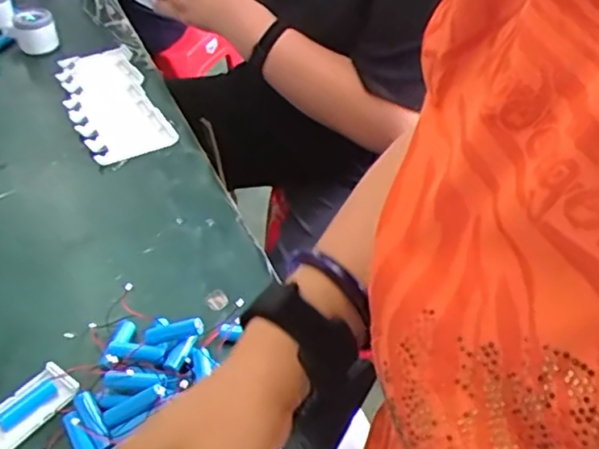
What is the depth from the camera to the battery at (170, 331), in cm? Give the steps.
Edge pixels: (143, 338), (203, 325)
Actual size across the line of sight ≈ 5.1 cm
Size in pixels = √((203 − 143)² + (338 − 325)²) = 61 px
Focal length ≈ 610 px
Distance = focal length × actual size ÷ size in pixels = 610 × 5.1 ÷ 61 = 51.0 cm
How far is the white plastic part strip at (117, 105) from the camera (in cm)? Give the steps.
Edge pixels: (74, 56), (133, 158)
Actual size across the line of sight ≈ 15.8 cm
Size in pixels = √((133 − 74)² + (158 − 56)²) = 118 px
Distance = focal length × actual size ÷ size in pixels = 610 × 15.8 ÷ 118 = 81.7 cm
